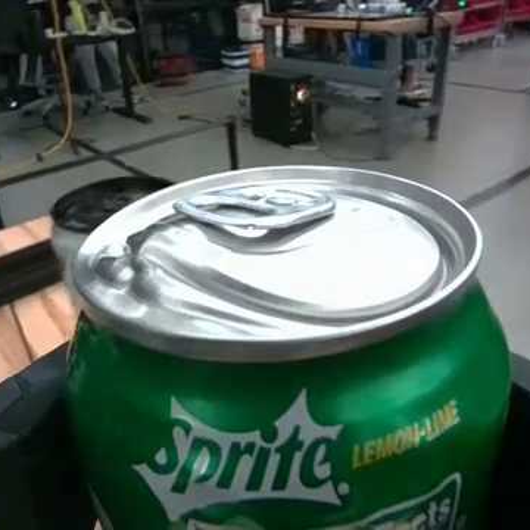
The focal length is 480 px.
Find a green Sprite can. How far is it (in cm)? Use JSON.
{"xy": [290, 383], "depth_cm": 5.7}
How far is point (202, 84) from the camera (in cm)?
458.5
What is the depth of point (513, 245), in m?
2.044
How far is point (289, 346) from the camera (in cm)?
5.6
